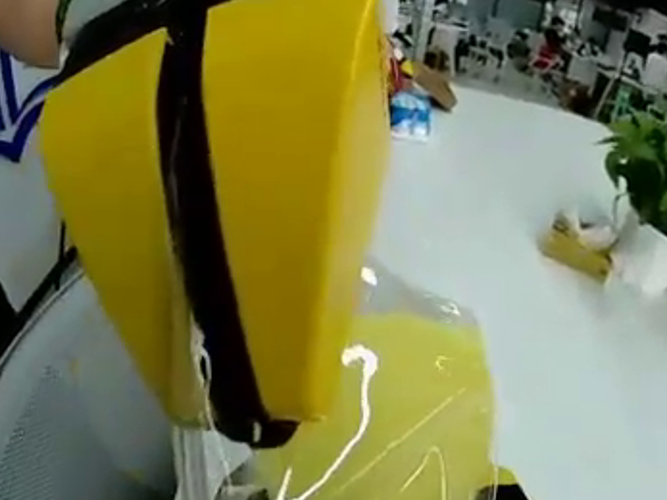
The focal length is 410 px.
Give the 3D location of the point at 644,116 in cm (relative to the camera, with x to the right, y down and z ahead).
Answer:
(52.8, -24.2, 51.9)

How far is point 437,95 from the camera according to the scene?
4.116 feet

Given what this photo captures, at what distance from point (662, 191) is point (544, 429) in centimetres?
42.0

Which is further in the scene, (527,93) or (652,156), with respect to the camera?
(527,93)

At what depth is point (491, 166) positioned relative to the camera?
92.8cm

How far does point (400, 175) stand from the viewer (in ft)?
2.75

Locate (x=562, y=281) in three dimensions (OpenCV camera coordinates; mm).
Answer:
(376, 49, 592)

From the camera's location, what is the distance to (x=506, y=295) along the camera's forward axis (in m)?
0.56

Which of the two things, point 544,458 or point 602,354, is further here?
point 602,354

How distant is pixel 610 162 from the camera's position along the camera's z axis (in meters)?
0.64

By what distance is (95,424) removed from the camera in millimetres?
286

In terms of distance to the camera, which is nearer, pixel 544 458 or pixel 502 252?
pixel 544 458

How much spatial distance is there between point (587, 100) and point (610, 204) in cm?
489.0

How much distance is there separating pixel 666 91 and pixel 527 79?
80.67 inches

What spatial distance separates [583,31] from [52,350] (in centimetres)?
613.1

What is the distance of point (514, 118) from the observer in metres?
1.33

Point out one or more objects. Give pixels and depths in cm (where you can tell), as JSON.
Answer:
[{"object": "white table", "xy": [656, 393], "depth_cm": 40.7}, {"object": "grey mesh office chair", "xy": [60, 489]}]

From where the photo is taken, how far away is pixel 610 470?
32.7cm
